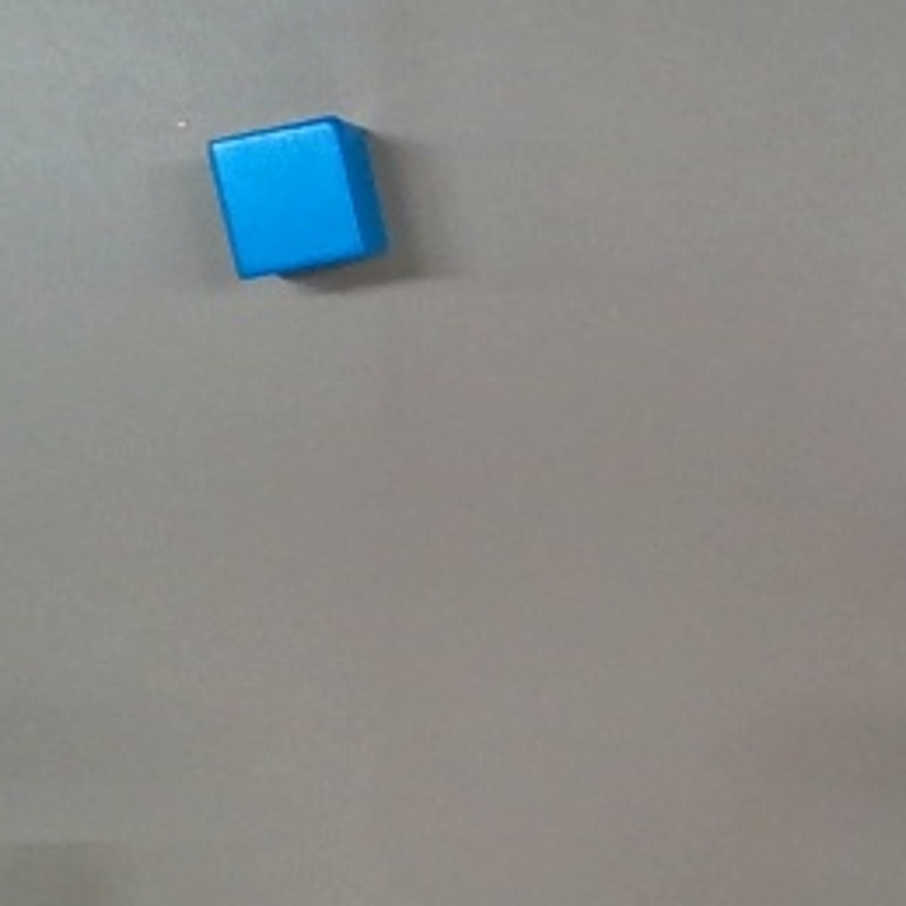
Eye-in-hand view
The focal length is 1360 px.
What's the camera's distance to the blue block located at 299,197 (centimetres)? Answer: About 48.4cm from the camera.
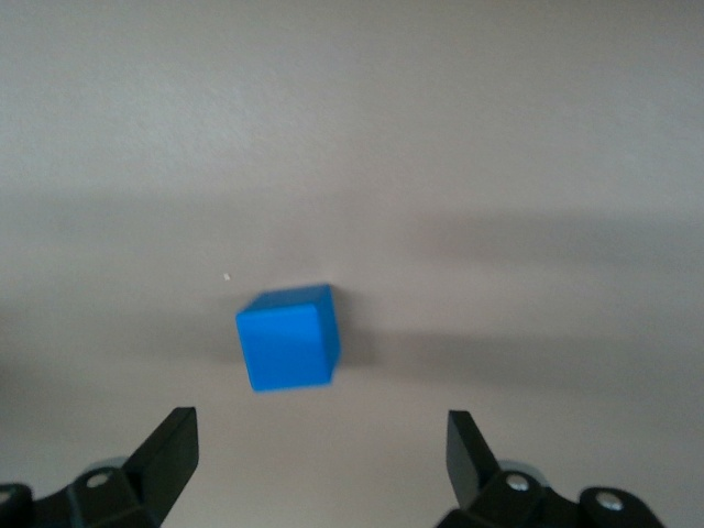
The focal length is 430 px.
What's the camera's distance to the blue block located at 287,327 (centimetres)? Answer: About 24.1cm from the camera.
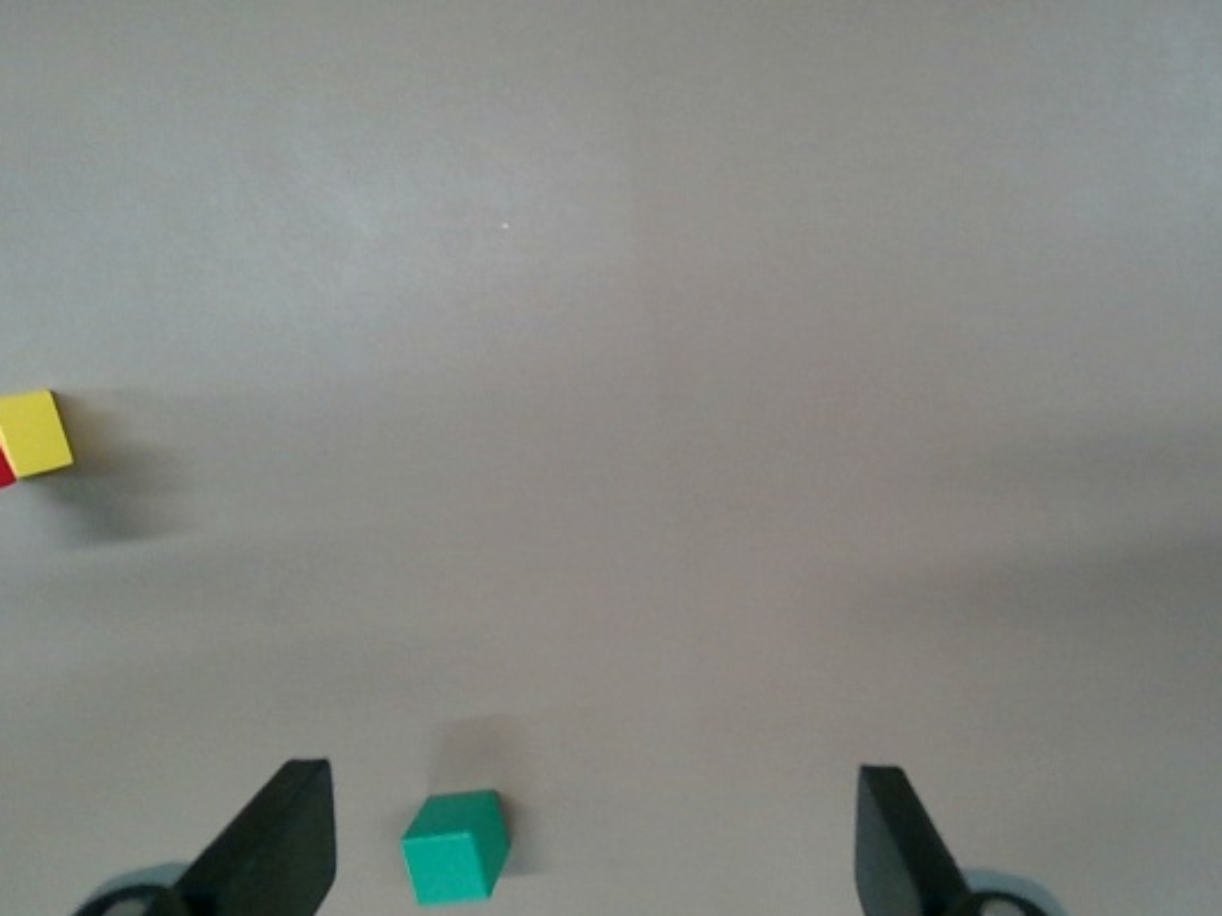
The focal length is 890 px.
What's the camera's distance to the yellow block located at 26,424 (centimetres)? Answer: About 54.7cm from the camera.
